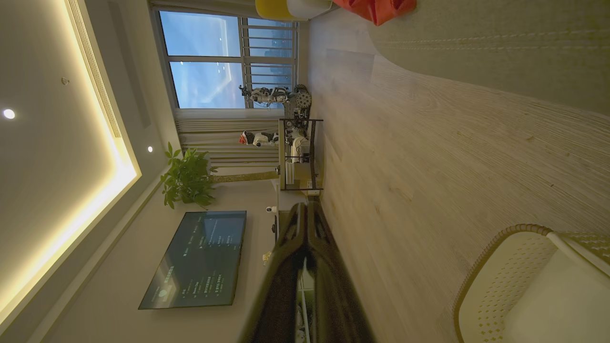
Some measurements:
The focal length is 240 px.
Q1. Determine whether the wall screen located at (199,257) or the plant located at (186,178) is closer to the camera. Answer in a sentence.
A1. The wall screen is closer to the camera.

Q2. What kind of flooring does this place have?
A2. Light wood-look flooring

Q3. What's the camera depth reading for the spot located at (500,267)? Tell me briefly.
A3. 0.40 m or so.

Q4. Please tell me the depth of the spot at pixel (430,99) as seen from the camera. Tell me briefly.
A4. 0.77 m.

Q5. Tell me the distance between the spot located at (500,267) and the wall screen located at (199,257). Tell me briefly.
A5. Roughly 2.62 m.

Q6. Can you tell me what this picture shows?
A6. It is a sideways view of a room with a wall-mounted screen, a leafy plant, a curtained window, a pale wood-look floor and a dark gripper reaching into the frame.

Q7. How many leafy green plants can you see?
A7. There is one leafy green plant.

